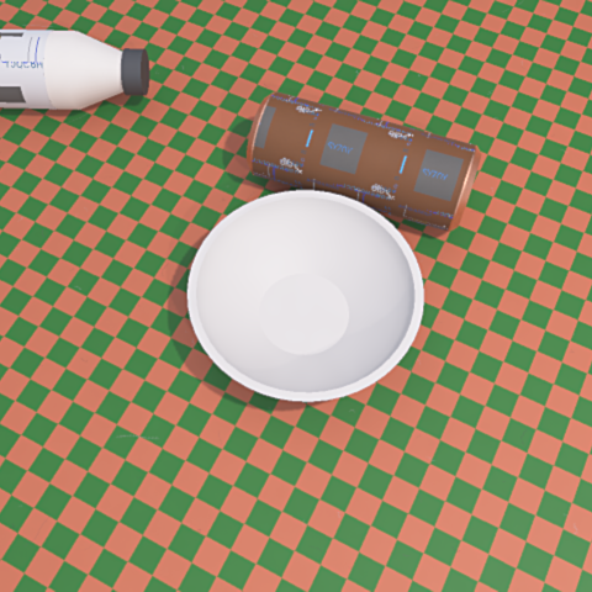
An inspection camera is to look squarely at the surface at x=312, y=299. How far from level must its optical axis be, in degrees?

about 90°

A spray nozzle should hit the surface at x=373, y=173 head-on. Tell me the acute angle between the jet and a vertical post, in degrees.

about 47°

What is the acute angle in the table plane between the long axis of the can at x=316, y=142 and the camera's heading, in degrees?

about 72°

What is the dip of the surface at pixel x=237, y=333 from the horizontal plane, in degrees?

about 37°

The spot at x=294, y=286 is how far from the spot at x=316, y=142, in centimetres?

about 8.6 cm

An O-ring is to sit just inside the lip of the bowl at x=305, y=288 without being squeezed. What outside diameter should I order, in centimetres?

about 12.1 cm

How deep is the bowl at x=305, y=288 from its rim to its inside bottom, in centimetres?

about 3.2 cm

